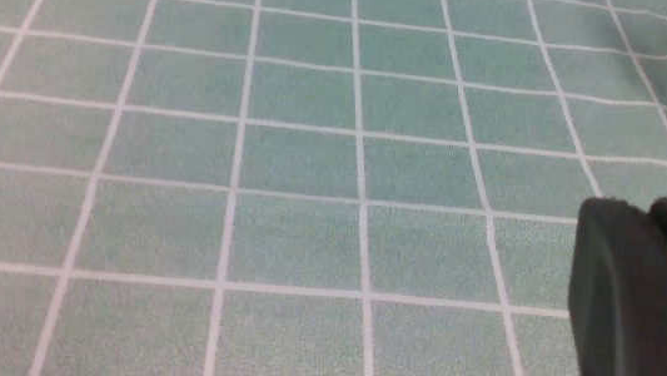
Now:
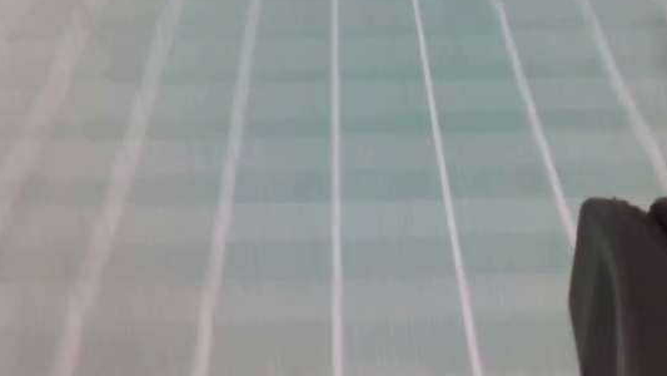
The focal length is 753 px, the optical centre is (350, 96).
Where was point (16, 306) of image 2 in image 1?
out of view
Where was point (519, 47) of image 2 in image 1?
out of view
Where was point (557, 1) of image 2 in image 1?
out of view
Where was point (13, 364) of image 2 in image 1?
out of view
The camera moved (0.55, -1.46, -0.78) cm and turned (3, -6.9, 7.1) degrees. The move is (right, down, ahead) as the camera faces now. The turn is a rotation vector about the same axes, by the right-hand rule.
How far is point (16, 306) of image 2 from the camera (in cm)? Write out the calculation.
In image 1: out of view, so can't triangulate
Depth by eye ~ 28.8 cm
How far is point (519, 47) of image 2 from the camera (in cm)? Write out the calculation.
In image 1: out of view, so can't triangulate
Depth by eye ~ 41.3 cm
